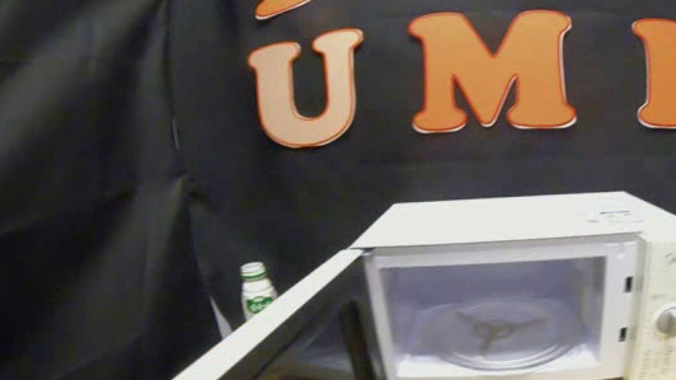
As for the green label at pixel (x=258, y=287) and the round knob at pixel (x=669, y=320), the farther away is the green label.
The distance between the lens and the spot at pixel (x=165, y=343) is 97.9 centimeters.
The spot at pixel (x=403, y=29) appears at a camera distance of 85.5 centimeters.
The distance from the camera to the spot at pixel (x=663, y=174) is 70.5 centimeters.
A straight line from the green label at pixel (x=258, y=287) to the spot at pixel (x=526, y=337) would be 40.0 centimeters long.
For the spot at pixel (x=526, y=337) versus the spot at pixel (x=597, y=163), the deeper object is the spot at pixel (x=597, y=163).
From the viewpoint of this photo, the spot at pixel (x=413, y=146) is 88.9 centimeters away.
